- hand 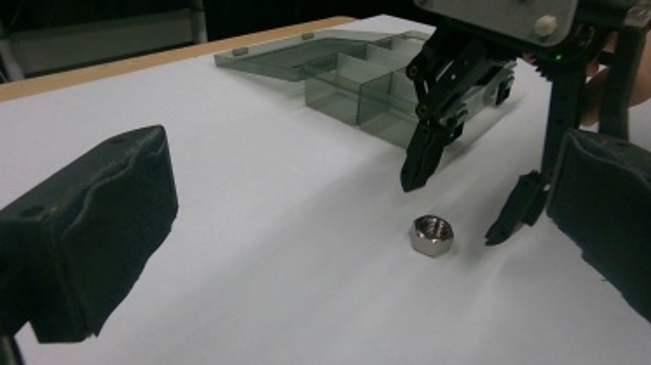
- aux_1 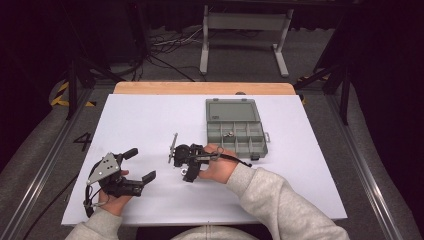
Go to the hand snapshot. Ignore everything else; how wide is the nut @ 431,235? About 0.023 m.
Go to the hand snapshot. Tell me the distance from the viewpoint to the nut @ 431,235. Somewhere near 0.203 m.
